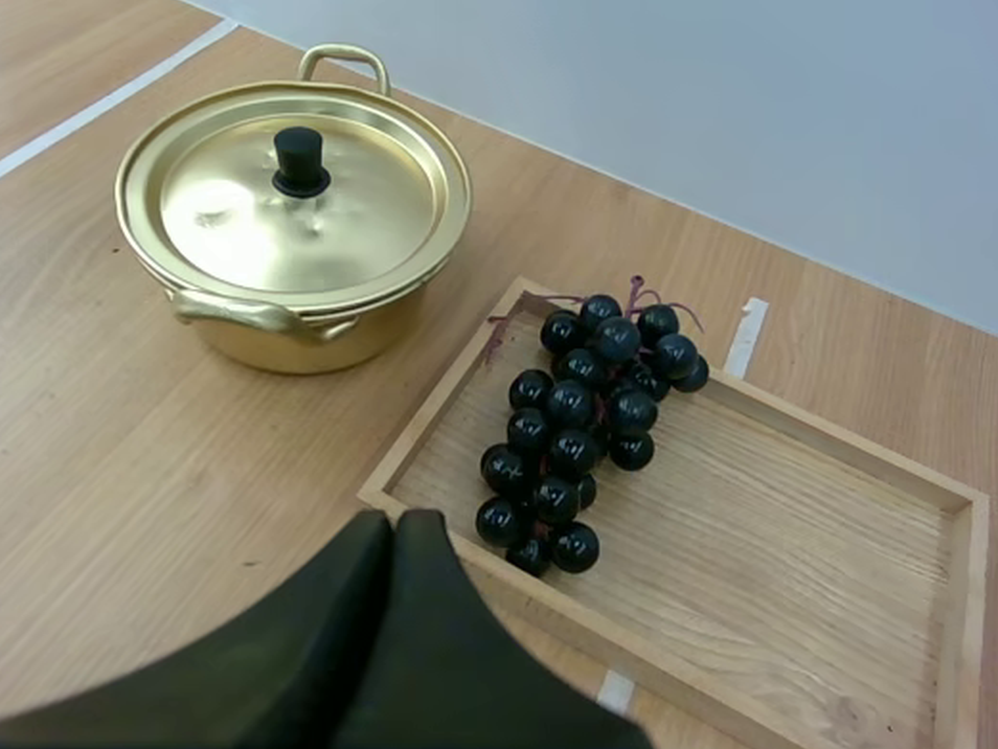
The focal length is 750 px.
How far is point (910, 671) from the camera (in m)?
0.32
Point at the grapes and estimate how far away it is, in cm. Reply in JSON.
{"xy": [585, 414], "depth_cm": 32.3}
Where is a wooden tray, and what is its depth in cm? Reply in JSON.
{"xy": [803, 600], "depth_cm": 33.1}
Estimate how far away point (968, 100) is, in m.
0.39
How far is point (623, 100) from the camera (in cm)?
48.2
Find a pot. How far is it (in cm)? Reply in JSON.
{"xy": [294, 240], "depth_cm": 34.3}
